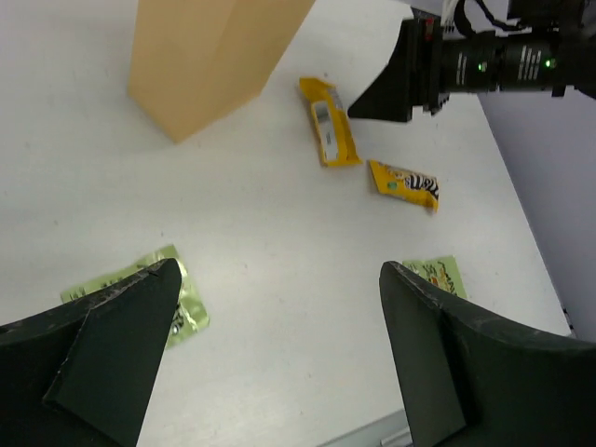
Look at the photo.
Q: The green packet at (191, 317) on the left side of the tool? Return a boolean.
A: true
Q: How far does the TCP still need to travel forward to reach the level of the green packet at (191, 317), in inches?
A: Still 3.0 inches.
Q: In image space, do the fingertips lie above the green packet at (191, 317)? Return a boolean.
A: True.
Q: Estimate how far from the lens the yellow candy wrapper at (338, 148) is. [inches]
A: It's about 19.9 inches away.
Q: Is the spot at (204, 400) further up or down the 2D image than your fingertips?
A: In the 2D image, the spot at (204, 400) appears further down.
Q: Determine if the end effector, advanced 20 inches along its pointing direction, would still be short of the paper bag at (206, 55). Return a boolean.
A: false
